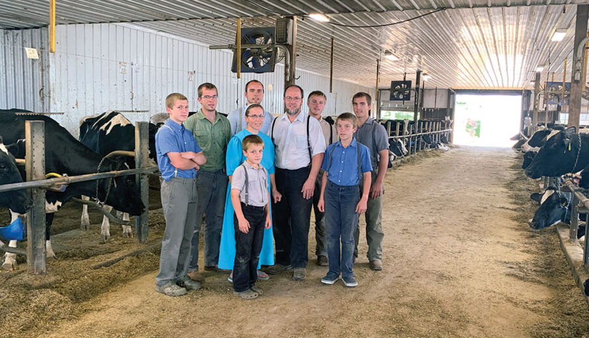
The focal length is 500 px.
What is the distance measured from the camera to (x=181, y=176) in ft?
14.4

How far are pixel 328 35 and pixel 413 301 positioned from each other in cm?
953

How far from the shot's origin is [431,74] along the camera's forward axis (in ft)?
77.7

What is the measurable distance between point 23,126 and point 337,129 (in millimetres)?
4506

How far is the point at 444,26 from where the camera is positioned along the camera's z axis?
38.3 feet

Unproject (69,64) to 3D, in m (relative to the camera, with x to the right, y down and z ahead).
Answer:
(-4.53, -2.11, 10.00)

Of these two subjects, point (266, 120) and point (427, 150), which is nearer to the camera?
point (266, 120)

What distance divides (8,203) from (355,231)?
11.6 feet

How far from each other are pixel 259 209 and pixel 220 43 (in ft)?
32.7

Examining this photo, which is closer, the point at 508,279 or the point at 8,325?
the point at 8,325

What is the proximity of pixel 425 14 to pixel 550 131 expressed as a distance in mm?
6534

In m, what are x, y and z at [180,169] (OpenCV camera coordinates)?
(-1.01, 0.01, 4.37)

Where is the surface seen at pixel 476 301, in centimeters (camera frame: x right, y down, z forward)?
(164, 120, 450)

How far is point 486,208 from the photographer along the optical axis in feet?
31.0

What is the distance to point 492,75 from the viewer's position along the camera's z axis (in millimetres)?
24805

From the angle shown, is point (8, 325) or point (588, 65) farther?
point (588, 65)

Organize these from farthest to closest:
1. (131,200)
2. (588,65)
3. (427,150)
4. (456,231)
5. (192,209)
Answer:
(427,150), (588,65), (456,231), (131,200), (192,209)

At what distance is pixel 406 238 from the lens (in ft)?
22.7

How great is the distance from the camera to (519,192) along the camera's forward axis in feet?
37.8

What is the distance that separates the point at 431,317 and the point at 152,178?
28.2ft

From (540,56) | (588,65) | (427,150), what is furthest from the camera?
(427,150)

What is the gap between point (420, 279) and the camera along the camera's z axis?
511cm

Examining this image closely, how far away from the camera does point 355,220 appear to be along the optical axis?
4845mm
